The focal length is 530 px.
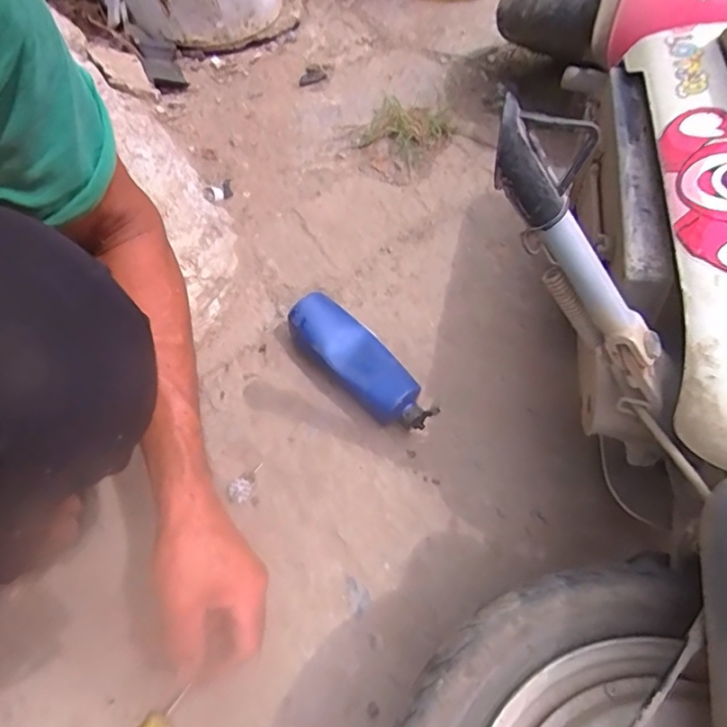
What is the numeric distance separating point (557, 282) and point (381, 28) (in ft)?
3.08

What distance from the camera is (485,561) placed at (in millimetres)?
548

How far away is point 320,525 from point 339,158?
1.868 ft

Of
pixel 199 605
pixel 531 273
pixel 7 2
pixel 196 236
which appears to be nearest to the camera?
pixel 7 2

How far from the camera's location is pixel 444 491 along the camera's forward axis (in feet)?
1.93

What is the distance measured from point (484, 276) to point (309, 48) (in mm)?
578

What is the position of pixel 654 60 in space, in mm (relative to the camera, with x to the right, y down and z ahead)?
(326, -339, 596)

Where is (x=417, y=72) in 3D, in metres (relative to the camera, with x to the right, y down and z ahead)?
(0.099, -0.538, 0.984)

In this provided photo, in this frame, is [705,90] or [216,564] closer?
[216,564]

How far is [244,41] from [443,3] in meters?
0.46

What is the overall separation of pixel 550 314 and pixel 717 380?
38.1cm

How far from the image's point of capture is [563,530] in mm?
565

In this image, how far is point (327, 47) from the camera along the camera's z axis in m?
1.00

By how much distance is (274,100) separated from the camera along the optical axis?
2.986ft

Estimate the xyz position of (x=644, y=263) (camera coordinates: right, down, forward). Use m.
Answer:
(0.225, -0.080, 0.426)

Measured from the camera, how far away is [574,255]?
33.1 centimetres

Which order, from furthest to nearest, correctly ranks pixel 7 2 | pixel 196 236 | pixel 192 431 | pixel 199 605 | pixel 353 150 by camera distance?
pixel 353 150
pixel 196 236
pixel 192 431
pixel 199 605
pixel 7 2

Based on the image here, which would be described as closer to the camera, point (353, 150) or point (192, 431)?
point (192, 431)

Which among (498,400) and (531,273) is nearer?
(498,400)

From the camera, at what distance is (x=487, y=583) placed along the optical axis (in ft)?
1.75

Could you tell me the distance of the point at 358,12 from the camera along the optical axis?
1.07 m

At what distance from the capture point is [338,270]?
73.5 centimetres

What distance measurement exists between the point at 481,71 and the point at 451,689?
1.07m
